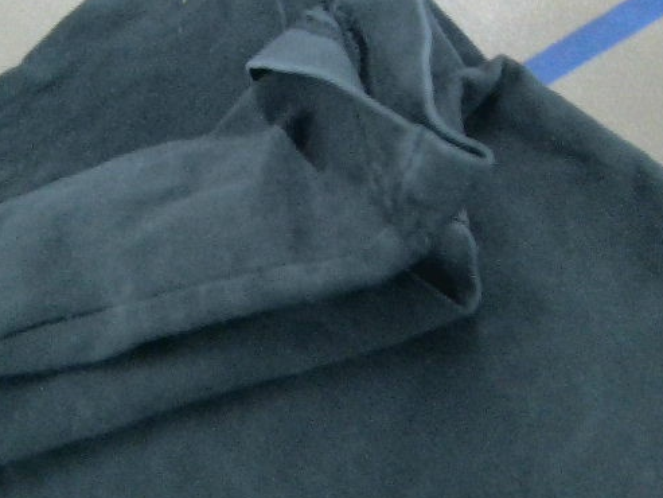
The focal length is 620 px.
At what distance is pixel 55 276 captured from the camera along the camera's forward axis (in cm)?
15.8

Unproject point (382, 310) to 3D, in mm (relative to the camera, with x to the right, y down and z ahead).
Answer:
(14, 16, 168)

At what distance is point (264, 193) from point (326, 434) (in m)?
0.07

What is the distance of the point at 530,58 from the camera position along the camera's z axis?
0.19 m

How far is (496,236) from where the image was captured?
0.18 m

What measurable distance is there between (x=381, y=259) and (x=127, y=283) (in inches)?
2.51

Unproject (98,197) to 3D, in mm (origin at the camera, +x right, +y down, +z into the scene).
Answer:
(-63, -14, 165)

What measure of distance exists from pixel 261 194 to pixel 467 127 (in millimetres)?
63

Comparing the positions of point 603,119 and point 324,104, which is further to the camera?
point 603,119

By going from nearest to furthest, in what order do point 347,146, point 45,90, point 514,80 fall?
point 347,146, point 514,80, point 45,90

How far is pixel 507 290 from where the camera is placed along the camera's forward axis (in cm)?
17.7

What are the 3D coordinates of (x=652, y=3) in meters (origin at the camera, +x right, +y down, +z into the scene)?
(0.095, -0.073, 0.186)

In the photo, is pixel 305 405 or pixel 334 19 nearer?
pixel 334 19

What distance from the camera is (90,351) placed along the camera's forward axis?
158 mm

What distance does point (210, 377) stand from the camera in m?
0.17

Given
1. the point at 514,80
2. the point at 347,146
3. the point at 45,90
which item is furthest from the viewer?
the point at 45,90

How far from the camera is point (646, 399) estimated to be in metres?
0.17

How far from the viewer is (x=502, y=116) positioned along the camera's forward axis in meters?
0.17

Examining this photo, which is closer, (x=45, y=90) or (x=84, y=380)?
(x=84, y=380)

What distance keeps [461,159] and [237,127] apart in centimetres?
7.4

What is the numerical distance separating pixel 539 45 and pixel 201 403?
0.15 metres

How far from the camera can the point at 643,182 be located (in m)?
0.17

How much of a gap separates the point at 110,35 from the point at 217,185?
7.2 centimetres
